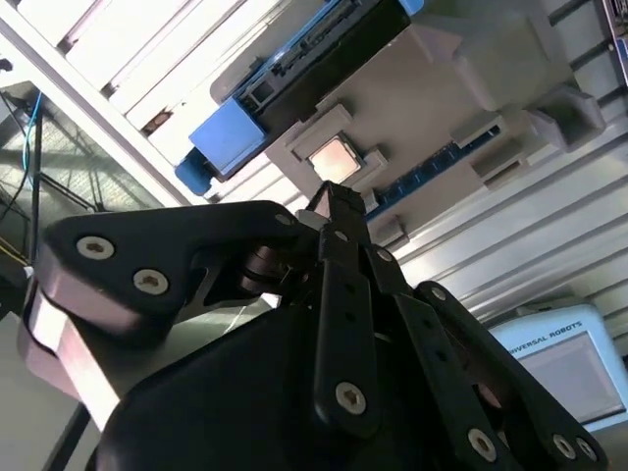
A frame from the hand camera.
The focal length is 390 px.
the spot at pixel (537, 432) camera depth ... 82 mm
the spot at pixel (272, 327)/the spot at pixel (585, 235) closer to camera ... the spot at pixel (272, 327)
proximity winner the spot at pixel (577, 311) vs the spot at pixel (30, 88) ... the spot at pixel (577, 311)
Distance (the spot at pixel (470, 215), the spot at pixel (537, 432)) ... 297 mm
